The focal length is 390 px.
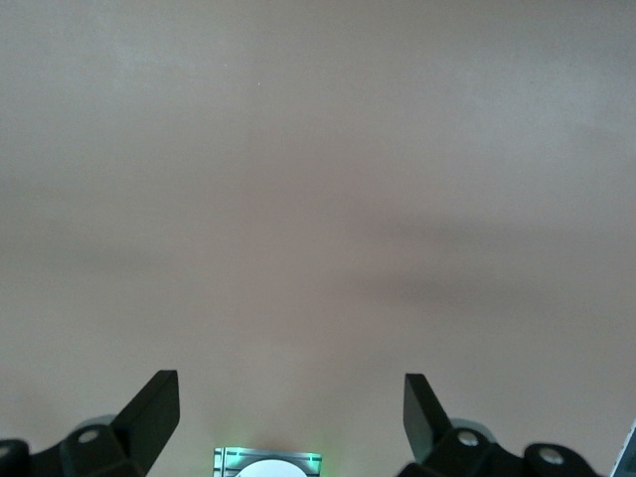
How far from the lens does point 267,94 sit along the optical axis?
0.524 metres

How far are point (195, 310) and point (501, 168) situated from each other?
515mm

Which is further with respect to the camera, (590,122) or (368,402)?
(368,402)

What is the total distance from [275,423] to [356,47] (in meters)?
0.617

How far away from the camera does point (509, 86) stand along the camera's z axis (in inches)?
20.96

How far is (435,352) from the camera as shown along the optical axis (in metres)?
0.646

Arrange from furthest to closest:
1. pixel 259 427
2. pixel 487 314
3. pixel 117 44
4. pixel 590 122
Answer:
pixel 259 427 > pixel 487 314 > pixel 590 122 > pixel 117 44

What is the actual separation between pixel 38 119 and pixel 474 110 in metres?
0.603

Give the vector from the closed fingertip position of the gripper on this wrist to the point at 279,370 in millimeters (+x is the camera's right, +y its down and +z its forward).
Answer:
(-57, 158, 480)

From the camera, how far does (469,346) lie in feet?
2.119

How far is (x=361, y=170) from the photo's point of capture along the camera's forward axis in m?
0.557

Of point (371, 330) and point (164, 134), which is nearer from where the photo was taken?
point (164, 134)

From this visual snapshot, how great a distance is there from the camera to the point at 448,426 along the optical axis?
11.4cm

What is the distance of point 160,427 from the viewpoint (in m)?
0.133

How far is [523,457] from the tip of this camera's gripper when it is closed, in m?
0.090

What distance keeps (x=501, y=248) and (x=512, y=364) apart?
215mm

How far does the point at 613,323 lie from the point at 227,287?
648mm

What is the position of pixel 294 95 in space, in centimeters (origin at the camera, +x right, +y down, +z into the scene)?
(-3.5, -19.8, 52.6)

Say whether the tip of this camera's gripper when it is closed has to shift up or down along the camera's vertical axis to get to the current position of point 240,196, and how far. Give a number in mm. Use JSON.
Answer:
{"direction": "up", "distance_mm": 124}

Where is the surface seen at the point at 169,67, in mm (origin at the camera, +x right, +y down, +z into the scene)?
(-202, -231, 509)

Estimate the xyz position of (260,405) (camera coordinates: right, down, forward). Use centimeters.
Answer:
(-10.3, 28.7, 66.3)

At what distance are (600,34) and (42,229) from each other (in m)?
0.833

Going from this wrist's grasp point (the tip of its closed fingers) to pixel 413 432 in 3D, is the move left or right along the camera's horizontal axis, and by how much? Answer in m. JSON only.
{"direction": "right", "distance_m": 0.043}

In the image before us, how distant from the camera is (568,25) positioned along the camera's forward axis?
0.512 m

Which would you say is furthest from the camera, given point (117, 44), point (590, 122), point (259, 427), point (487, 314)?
point (259, 427)

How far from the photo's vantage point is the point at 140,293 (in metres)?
0.596
